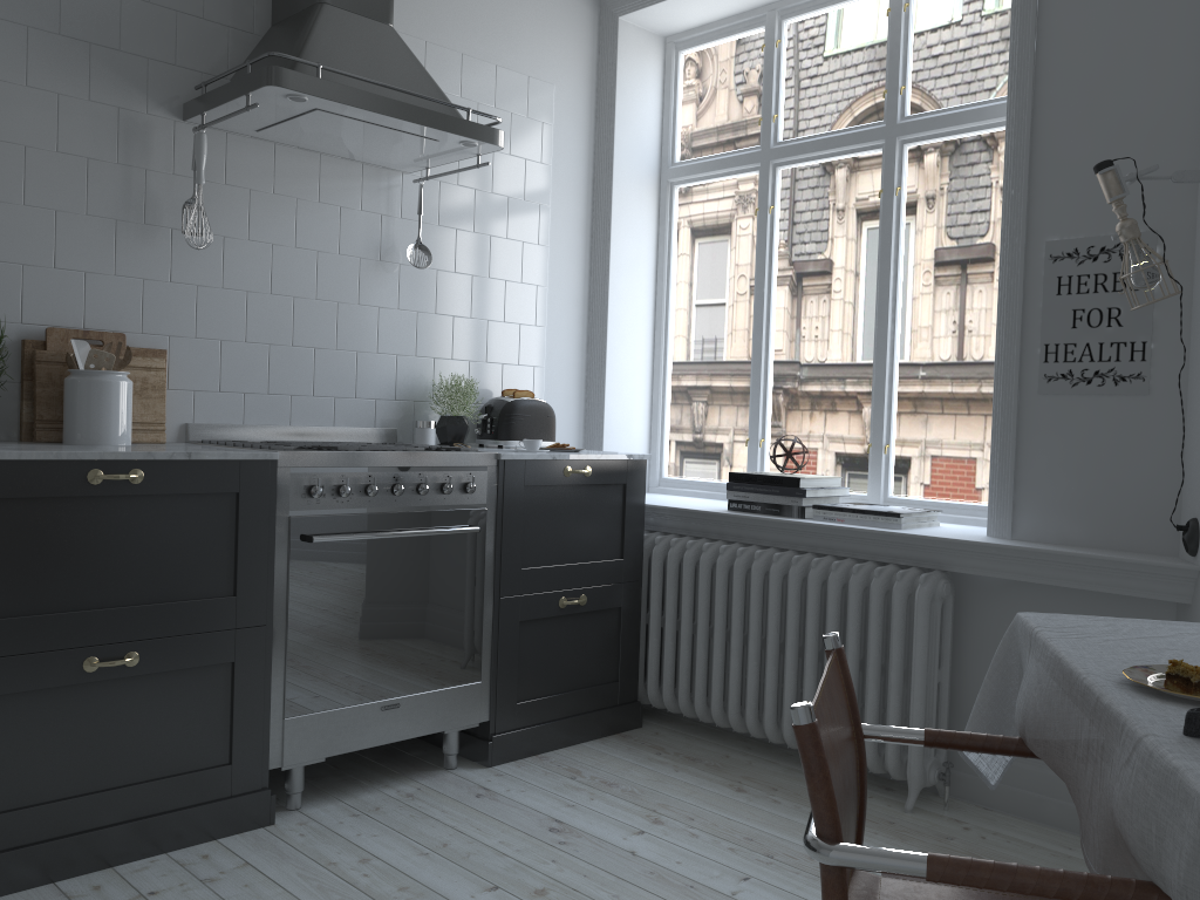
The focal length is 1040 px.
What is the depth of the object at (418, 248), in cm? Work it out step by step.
Edges: (418, 180), (426, 268)
True span ≈ 32.0 cm
Span in pixels = sqrt((426 - 418)^2 + (268 - 180)^2) = 88 px
Distance from the camera = focal length * true span / span in pixels = 1040 * 32.0 / 88 = 378.2 cm
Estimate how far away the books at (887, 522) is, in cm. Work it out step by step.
Edges: (823, 519), (939, 525)
True span ≈ 40.0 cm
Span in pixels = sqrt((939 - 823)^2 + (525 - 519)^2) = 116 px
Distance from the camera = focal length * true span / span in pixels = 1040 * 40.0 / 116 = 358.6 cm
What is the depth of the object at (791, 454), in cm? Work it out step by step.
Edges: (769, 454), (809, 454)
True span ≈ 14.9 cm
Span in pixels = 809 - 769 = 40 px
Distance from the camera = focal length * true span / span in pixels = 1040 * 14.9 / 40 = 387.4 cm
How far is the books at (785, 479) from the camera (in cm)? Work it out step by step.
Edges: (728, 478), (841, 482)
True span ≈ 41.5 cm
Span in pixels = sqrt((841 - 728)^2 + (482 - 478)^2) = 113 px
Distance from the camera = focal length * true span / span in pixels = 1040 * 41.5 / 113 = 381.9 cm
